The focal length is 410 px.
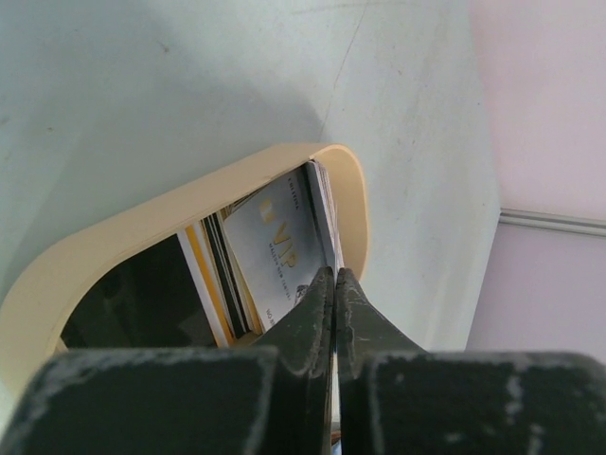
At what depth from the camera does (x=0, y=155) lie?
14.0 centimetres

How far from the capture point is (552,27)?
463 mm

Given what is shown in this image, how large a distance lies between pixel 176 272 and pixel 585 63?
22.13 inches

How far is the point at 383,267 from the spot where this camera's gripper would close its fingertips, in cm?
26.0

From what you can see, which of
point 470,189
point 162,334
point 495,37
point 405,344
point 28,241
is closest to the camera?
point 405,344

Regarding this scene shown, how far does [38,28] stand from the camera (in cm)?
14.2

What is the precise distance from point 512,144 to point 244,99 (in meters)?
0.601

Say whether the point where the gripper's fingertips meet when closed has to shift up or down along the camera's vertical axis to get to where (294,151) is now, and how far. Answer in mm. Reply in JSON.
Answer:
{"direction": "up", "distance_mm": 58}

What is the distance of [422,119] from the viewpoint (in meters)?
0.424

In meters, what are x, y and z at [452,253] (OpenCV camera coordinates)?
(0.225, 0.039, 0.593)

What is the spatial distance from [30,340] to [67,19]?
108 millimetres

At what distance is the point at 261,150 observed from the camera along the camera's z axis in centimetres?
23.6

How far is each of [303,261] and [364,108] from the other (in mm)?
161

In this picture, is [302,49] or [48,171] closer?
[48,171]

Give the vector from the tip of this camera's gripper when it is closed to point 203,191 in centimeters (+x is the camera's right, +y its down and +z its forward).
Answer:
(-5.4, -3.4, 2.7)

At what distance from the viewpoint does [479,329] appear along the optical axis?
2.733ft

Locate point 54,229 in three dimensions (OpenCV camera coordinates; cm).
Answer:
(-9.0, 0.1, 15.6)

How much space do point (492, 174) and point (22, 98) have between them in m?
0.753

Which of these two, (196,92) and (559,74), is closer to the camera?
(196,92)

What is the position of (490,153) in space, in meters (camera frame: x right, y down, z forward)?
(0.333, -0.132, 0.695)

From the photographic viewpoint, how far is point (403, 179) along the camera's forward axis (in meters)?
0.404

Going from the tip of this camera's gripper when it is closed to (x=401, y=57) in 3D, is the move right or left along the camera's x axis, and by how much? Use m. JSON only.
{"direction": "right", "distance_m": 0.078}

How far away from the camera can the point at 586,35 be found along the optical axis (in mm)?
452

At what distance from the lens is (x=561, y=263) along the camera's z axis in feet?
2.658

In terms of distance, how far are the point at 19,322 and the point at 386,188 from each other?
306 mm

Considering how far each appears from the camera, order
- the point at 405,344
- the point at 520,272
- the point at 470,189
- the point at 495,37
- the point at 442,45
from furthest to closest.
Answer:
the point at 520,272 → the point at 470,189 → the point at 495,37 → the point at 442,45 → the point at 405,344

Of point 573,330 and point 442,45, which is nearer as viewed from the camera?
point 442,45
